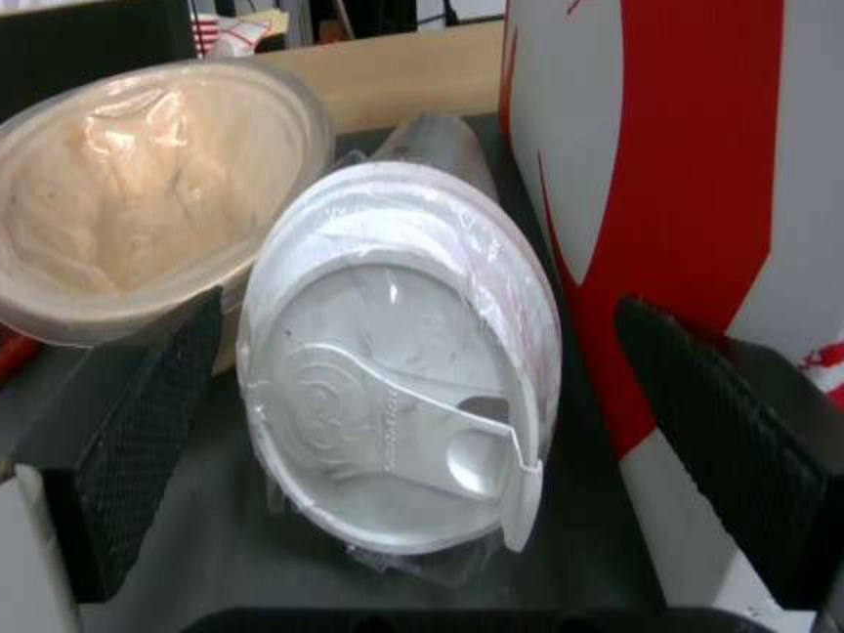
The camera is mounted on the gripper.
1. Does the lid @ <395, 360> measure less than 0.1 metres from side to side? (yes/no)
yes
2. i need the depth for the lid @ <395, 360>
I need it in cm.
10.9
